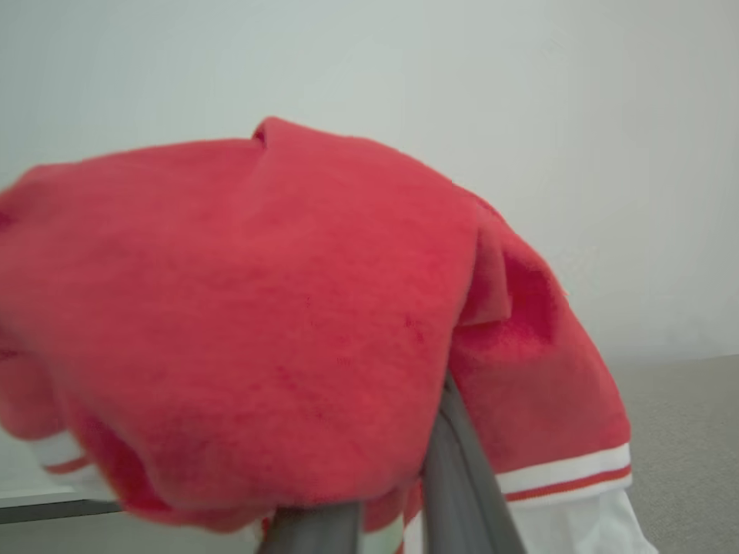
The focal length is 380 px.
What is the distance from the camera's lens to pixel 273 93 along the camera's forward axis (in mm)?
572

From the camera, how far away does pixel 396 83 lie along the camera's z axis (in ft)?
1.938

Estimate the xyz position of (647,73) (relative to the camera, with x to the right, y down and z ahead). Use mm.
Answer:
(491, -363, 638)

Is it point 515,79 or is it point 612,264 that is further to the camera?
point 612,264

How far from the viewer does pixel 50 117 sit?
538 millimetres

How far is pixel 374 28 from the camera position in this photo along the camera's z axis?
0.568 m

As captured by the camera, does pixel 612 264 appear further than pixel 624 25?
Yes

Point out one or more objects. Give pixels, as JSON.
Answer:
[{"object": "held clothing", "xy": [258, 308]}]

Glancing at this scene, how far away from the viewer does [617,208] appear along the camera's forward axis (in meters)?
0.696

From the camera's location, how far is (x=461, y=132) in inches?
24.52

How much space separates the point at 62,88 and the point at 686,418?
2.921ft

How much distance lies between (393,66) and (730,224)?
788mm

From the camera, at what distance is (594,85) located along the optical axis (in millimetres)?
632

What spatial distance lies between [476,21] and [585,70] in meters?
0.209

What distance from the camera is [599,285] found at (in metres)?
0.736

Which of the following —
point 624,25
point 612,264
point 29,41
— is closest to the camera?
point 29,41

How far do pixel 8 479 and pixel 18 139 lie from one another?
0.576 m

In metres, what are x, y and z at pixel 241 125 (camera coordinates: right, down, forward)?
(-0.184, -0.219, 0.576)
